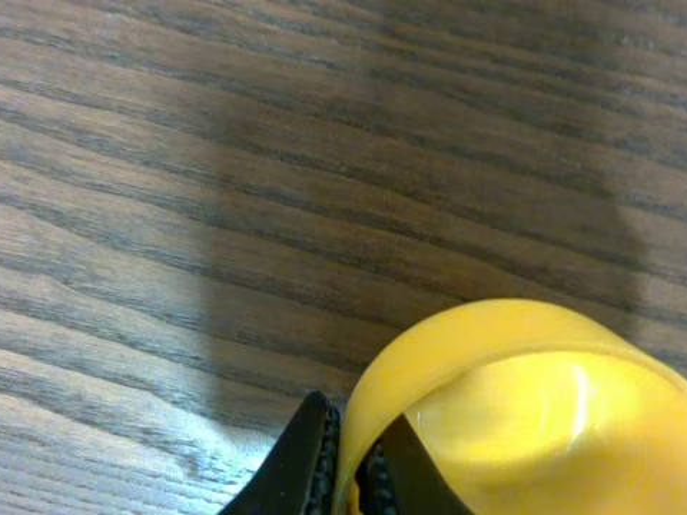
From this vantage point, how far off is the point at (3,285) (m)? 0.105
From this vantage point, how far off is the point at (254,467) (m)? 0.109
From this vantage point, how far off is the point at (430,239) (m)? 0.099
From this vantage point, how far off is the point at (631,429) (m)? 0.092
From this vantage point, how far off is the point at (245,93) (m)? 0.097
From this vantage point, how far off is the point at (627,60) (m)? 0.092
